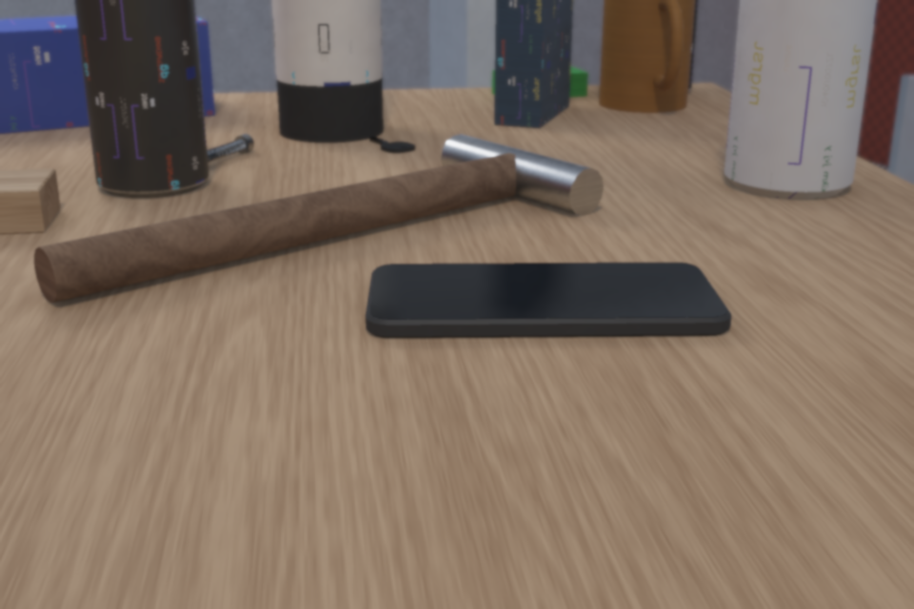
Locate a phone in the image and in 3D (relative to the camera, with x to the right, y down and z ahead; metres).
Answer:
(544,301), at (0.037, -0.001, 0.464)

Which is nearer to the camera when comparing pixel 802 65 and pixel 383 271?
pixel 383 271

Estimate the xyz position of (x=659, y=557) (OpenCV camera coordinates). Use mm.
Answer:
(55, 69, 304)

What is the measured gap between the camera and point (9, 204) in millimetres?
571

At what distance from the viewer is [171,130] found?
631 mm

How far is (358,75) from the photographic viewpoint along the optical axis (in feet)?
2.517

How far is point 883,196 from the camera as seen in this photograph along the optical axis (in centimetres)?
64.8

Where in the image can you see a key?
[393, 146]

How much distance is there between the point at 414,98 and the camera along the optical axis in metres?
0.934

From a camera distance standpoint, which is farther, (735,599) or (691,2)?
(691,2)

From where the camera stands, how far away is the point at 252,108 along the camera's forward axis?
2.923 feet

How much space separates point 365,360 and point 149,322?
0.101 m

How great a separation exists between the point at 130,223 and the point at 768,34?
0.365 metres

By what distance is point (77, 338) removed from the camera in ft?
1.468

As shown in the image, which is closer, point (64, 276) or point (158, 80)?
point (64, 276)

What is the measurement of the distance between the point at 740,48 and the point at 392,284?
282 mm

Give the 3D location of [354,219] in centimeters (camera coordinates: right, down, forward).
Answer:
(-5.2, -4.3, 56.3)

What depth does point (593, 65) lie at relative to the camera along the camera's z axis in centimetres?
420.8

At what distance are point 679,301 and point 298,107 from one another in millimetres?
393
